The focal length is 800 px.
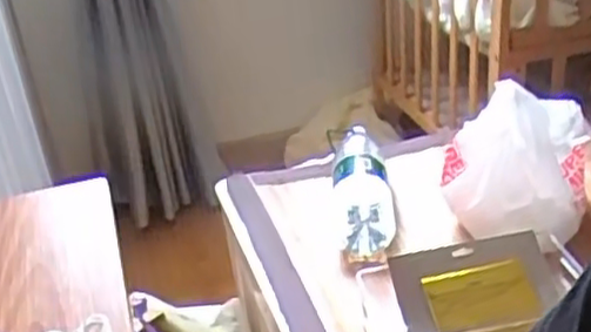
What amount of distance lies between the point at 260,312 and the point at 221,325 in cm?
11.6

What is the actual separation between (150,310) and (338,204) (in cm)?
41.8

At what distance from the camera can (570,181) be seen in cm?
110.0

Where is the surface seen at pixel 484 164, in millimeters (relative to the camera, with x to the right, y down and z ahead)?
(255, -2, 1076)

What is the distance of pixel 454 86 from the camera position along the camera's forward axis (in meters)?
1.645

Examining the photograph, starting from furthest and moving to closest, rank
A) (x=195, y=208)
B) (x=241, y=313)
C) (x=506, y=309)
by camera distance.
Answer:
(x=195, y=208) > (x=241, y=313) > (x=506, y=309)

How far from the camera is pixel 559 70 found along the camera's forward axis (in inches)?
56.66

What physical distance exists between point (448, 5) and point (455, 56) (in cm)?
10.7

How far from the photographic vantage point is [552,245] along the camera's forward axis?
1026 millimetres

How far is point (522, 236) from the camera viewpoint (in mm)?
991

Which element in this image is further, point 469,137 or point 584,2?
point 584,2

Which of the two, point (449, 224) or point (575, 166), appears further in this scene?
point (449, 224)

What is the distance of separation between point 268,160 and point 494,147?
1342mm

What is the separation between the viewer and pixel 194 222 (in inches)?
82.76

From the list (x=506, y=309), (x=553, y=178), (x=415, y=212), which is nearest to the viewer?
(x=506, y=309)

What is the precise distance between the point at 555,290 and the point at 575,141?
0.798 ft

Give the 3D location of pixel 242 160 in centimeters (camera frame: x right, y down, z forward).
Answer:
(-14.4, -1.6, 220.1)

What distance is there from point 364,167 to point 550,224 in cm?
26.9

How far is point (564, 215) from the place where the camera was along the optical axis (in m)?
1.080

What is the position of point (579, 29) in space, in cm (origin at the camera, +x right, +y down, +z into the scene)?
(50.0, -24.0, 139.9)

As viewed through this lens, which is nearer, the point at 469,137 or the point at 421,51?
the point at 469,137

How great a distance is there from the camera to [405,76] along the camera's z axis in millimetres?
1846

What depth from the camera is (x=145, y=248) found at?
2061mm
